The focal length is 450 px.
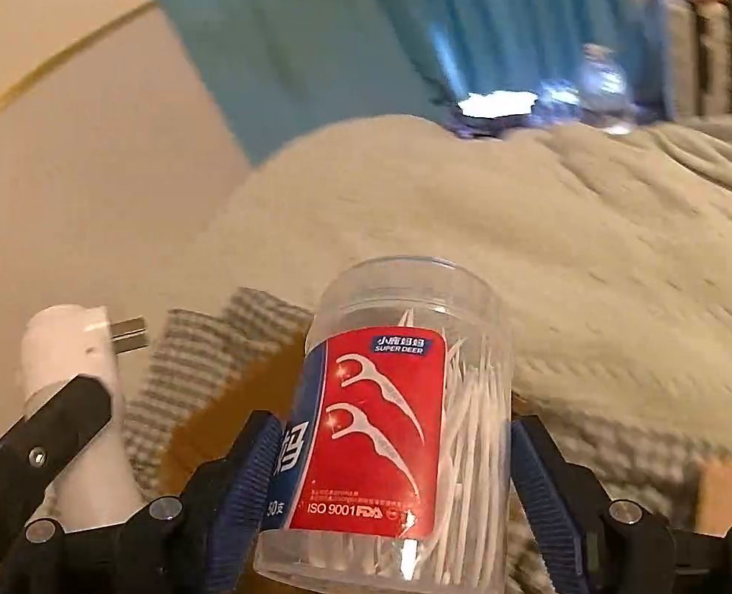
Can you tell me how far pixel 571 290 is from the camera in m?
0.504

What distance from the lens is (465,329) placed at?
0.376 feet

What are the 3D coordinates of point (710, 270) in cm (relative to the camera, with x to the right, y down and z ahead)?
(40.7, -3.4, 42.6)

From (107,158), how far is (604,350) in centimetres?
83.3

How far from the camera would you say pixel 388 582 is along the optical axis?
0.257 ft

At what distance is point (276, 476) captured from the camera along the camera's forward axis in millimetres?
100

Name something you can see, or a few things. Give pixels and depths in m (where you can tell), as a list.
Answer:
- clear plastic floss pick jar [404, 441]
- pale knitted blanket [654, 264]: 0.476 m

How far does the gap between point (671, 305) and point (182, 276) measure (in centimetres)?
71.1

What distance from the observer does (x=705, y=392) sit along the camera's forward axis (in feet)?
1.110

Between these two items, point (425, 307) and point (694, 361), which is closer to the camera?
point (425, 307)

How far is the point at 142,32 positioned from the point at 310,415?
95.4 centimetres

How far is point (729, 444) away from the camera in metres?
0.300

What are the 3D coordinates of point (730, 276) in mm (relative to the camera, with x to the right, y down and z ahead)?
(423, -25, 407)

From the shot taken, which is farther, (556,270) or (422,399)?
(556,270)

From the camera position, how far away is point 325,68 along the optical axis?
130.0 cm

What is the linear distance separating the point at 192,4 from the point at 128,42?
0.860 feet

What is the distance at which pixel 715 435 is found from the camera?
0.313 metres
